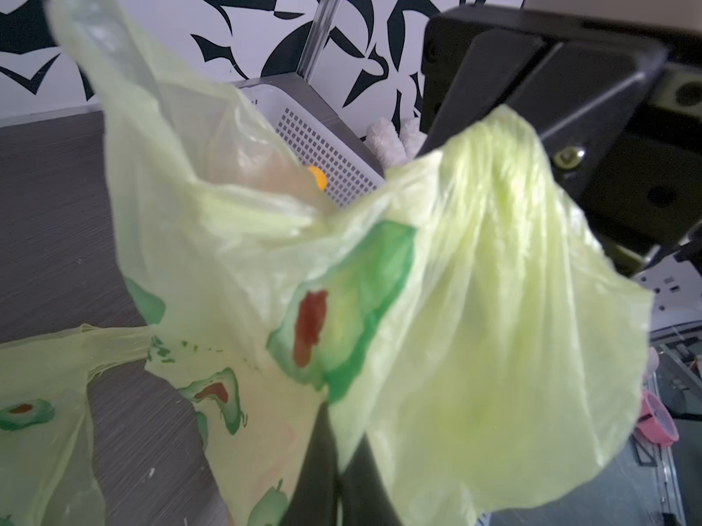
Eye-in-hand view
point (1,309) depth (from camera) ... 0.280 m
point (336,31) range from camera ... 0.748 m
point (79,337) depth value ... 0.291 m
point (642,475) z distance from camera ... 0.672 m
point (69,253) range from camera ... 0.332 m
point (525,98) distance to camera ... 0.076 m
